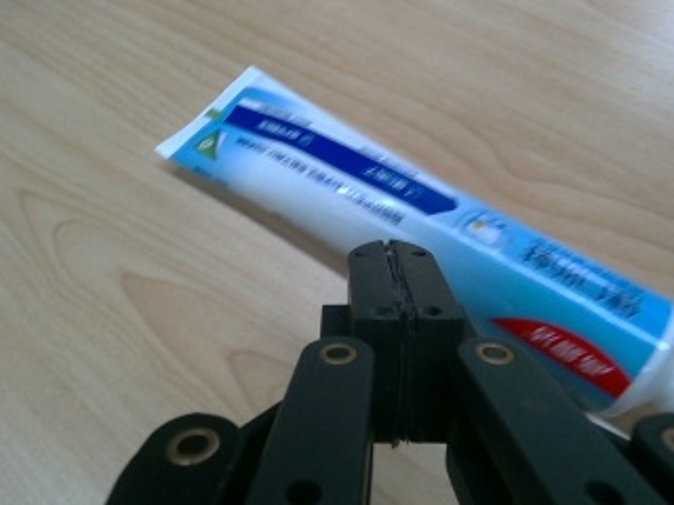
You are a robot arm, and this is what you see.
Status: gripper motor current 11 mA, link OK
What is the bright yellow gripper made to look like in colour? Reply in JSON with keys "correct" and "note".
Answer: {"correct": false, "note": "The gripper is black, not bright yellow."}
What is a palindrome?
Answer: A palindrome is a word or phrase that reads the same forwards and backwards.
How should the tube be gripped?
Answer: Gently, without squeezing out the contents.
From where the camera sits, does the spot at pixel <354, 62> lie nearer than the spot at pixel <325, 278>? Yes or no?
Answer: no
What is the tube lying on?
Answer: The tube is lying on a surface with a light wood grain.
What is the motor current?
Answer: The gripper motor current is 11 mA.
